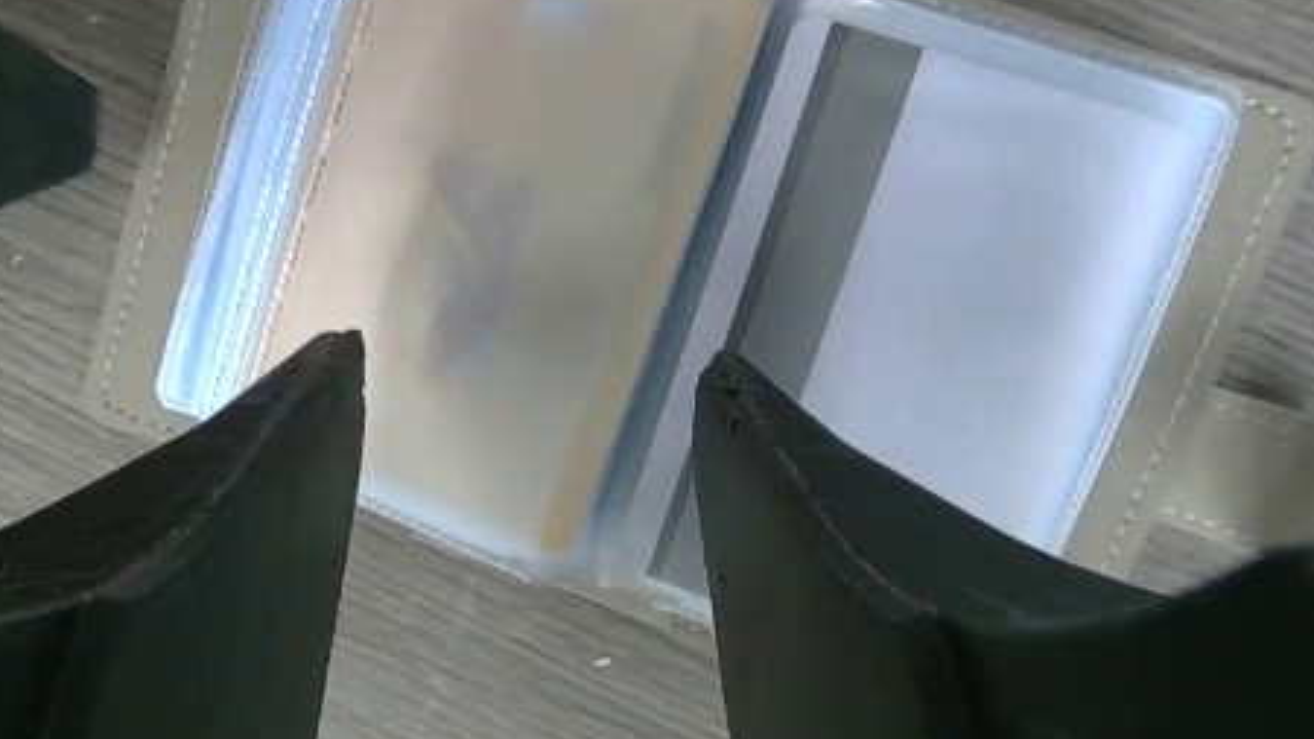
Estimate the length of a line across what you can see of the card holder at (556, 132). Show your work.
True span ≈ 16.2 cm
Edges: (163, 102), (1200, 424)
Apparent span = √((1200 - 163)² + (424 - 102)²) = 1086 px
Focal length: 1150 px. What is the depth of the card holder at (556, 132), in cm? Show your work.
Depth = focal length × true span / apparent span = 1150 × 16.2 / 1086 = 17.2 cm
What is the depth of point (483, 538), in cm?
17.5
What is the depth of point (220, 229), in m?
0.178
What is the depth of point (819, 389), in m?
0.167
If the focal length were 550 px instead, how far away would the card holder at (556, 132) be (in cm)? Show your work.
Depth = focal length × true span / apparent span = 550 × 16.2 / 1086 = 8.2 cm
